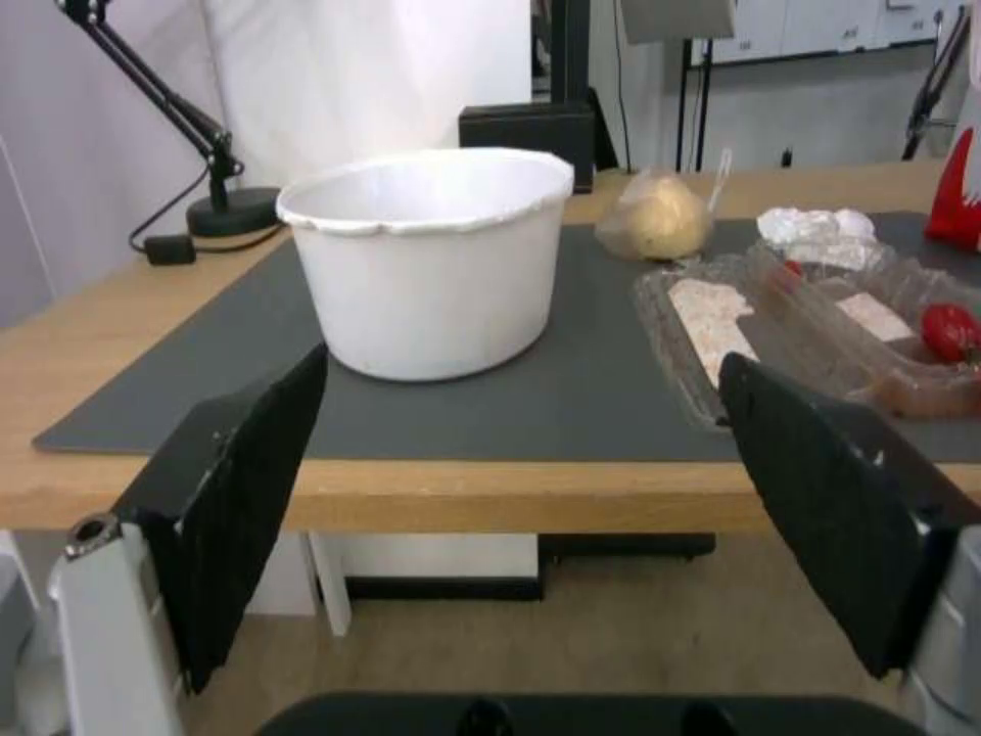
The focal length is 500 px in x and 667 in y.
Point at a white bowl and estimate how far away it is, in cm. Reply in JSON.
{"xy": [427, 248], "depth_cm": 28.3}
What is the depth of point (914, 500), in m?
0.07
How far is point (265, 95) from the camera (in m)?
0.87
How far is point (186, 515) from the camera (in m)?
0.07
